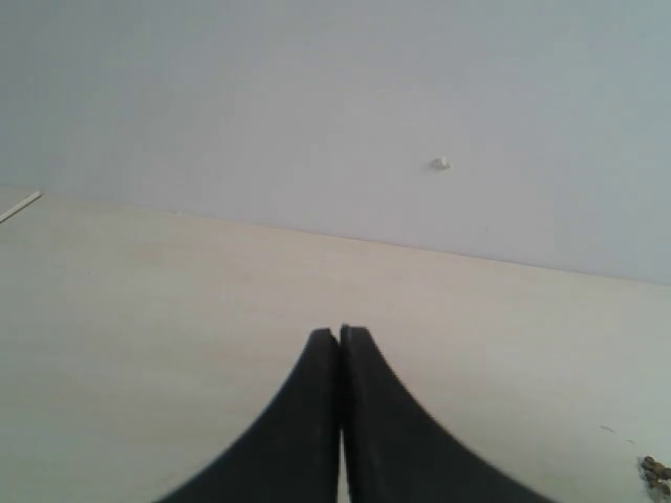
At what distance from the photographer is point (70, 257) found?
1.871ft

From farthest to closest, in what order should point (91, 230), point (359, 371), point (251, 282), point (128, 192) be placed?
point (128, 192), point (91, 230), point (251, 282), point (359, 371)

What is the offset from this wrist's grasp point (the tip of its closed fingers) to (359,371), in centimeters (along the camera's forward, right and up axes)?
(-2.6, 0.3, 0.6)

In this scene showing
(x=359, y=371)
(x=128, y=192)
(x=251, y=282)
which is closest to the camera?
(x=359, y=371)

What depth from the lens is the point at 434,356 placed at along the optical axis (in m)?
0.50

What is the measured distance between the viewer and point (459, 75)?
59.8 cm

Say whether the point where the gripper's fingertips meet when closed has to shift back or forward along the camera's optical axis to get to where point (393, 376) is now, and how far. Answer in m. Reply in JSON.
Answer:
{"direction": "back", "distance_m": 0.029}

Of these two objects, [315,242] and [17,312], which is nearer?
[17,312]

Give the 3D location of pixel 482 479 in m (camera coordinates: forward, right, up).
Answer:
(0.062, 0.018, -0.030)

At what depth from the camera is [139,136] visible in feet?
2.16

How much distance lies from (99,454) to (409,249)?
18.55 inches

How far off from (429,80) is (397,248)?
23.3cm

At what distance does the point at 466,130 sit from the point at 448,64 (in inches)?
3.28

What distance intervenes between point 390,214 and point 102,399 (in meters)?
0.42

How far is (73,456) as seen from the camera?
34.3cm

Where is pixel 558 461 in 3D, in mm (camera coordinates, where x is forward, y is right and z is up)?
(402, 173, -180)

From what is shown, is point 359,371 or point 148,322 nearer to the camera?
point 359,371

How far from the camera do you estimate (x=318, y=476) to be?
0.209 feet

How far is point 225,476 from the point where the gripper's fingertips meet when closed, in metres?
0.06

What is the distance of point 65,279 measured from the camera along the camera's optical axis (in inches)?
20.87

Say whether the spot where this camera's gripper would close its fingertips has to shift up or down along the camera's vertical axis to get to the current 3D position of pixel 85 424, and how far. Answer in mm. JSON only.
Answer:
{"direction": "down", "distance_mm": 107}

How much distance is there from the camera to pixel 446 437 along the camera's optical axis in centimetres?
7.4

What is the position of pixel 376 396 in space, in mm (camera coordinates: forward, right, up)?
(85, 7, -28)

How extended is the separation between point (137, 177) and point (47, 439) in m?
0.40

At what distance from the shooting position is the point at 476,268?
70.0cm

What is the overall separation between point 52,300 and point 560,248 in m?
0.61

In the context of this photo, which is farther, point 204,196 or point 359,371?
point 204,196
